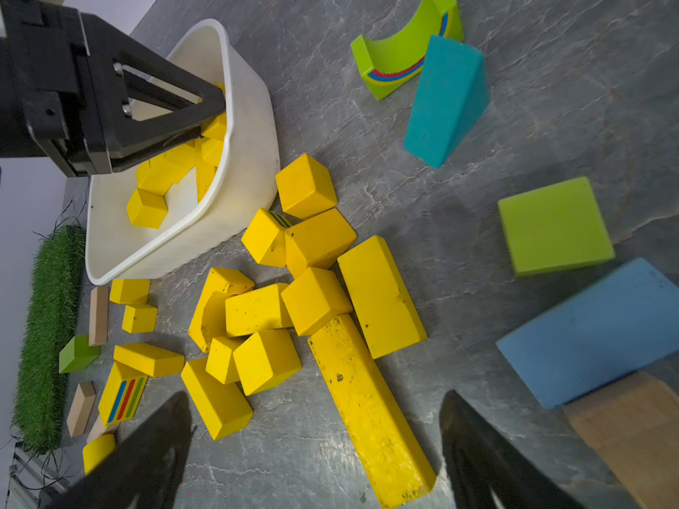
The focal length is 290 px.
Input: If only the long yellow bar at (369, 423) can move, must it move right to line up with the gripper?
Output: no
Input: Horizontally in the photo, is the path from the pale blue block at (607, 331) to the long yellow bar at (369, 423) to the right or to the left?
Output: left
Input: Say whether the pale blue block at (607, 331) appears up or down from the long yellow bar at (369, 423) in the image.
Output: up
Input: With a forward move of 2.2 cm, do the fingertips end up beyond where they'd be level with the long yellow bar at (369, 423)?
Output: no
